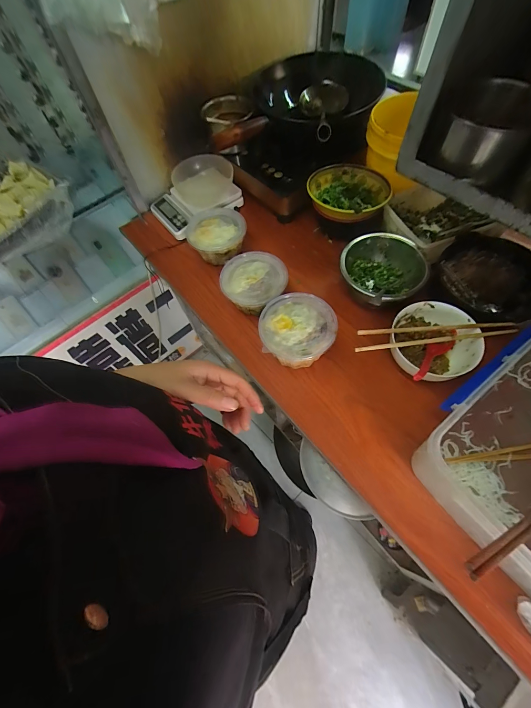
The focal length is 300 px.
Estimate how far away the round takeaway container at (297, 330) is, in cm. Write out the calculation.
Endpoints: (257, 327), (338, 327)
Physical size ≈ 15.8 cm
Size in the image = 338 - 257 = 81 px
Distance from the camera = focal length × physical size / size in the image = 300 × 15.8 / 81 = 58.5 cm
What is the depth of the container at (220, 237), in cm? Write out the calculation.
Endpoints: (185, 233), (246, 233)
Physical size ≈ 14.9 cm
Size in the image = 246 - 185 = 61 px
Distance from the camera = focal length × physical size / size in the image = 300 × 14.9 / 61 = 73.3 cm
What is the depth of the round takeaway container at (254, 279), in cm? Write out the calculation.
Endpoints: (229, 300), (278, 257)
Physical size ≈ 14.4 cm
Size in the image = √((278 - 229)² + (300 - 257)²) = 65 px
Distance from the camera = focal length × physical size / size in the image = 300 × 14.4 / 65 = 66.5 cm
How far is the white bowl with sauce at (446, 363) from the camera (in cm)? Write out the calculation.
Endpoints: (390, 341), (485, 341)
Physical size ≈ 17.9 cm
Size in the image = 485 - 390 = 95 px
Distance from the camera = focal length × physical size / size in the image = 300 × 17.9 / 95 = 56.5 cm
